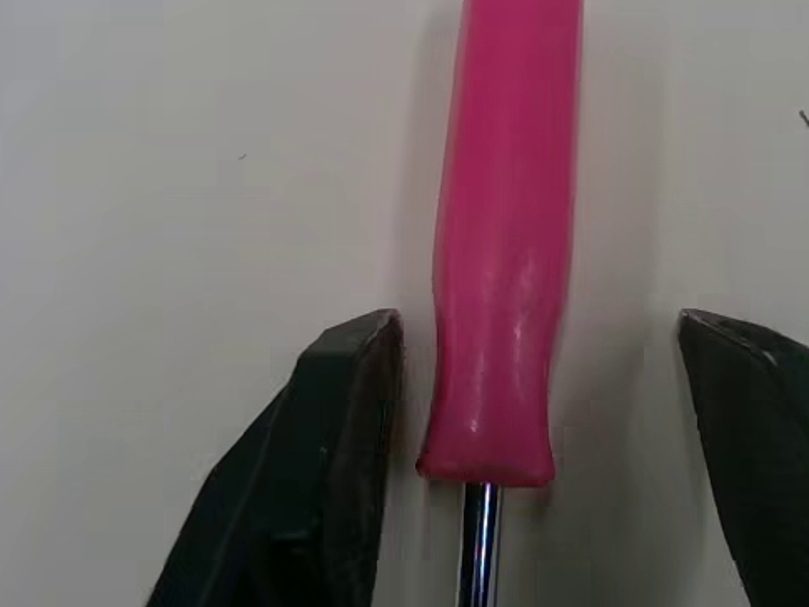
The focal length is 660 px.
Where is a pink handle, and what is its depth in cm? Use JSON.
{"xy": [504, 232], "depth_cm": 9.6}
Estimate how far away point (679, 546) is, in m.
0.10
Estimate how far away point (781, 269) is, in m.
0.12
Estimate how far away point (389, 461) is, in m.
0.10
